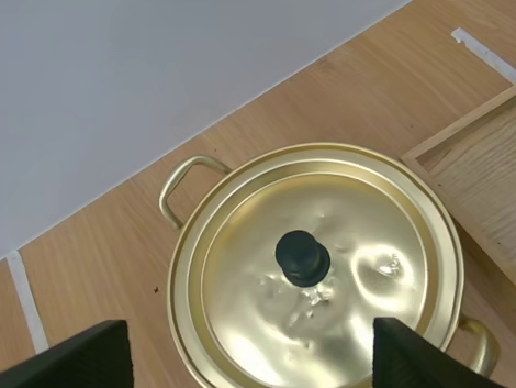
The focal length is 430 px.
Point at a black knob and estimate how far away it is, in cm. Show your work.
Pixel: (302, 256)
Opposite edges: (285, 276), (319, 242)
Apparent size = sqrt((319 - 285)^2 + (276 - 242)^2) = 48 px
True size ≈ 2.5 cm
Distance from the camera = focal length * true size / apparent size = 430 * 2.5 / 48 = 22.4 cm
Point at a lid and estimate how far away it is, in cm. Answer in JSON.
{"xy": [366, 265], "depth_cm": 23.7}
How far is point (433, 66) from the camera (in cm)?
37.4
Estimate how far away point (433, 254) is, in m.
0.235
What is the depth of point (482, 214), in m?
0.302
